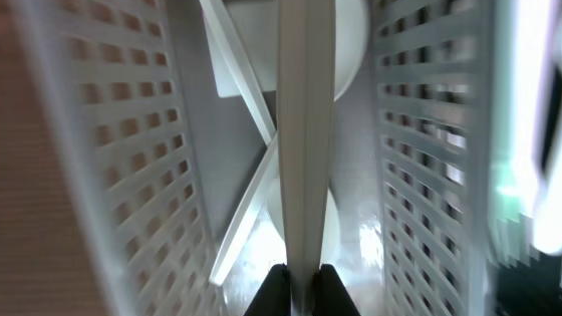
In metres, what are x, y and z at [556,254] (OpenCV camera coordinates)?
(0.169, 0.059, 0.188)

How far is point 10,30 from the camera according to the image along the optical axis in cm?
17.5

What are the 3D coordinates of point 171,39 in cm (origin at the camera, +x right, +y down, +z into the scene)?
(-5.6, -6.1, 17.2)

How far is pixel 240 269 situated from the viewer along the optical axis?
201 millimetres

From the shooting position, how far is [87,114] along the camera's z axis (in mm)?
104

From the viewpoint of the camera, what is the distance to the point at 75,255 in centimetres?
20.3

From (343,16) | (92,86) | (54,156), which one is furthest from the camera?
(54,156)

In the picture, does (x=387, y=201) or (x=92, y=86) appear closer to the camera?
(x=92, y=86)

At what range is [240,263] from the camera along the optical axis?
0.20 metres

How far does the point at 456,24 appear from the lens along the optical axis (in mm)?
98

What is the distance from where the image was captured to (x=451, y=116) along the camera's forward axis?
10.6 centimetres

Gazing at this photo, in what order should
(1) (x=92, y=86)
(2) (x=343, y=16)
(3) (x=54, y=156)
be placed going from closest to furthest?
(1) (x=92, y=86) → (2) (x=343, y=16) → (3) (x=54, y=156)

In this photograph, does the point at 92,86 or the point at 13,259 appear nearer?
the point at 92,86

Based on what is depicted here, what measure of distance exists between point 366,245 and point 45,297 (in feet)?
0.67

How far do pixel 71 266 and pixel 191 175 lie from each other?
0.10m

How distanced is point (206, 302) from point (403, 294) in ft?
0.36

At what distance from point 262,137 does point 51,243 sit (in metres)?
0.14

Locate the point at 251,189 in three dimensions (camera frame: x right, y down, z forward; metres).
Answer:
(-0.017, 0.018, 0.189)

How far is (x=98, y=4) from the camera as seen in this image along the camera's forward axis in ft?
0.38

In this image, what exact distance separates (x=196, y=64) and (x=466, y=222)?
5.74 inches

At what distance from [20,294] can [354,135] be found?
0.751 feet

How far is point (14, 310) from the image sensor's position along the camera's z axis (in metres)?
0.21
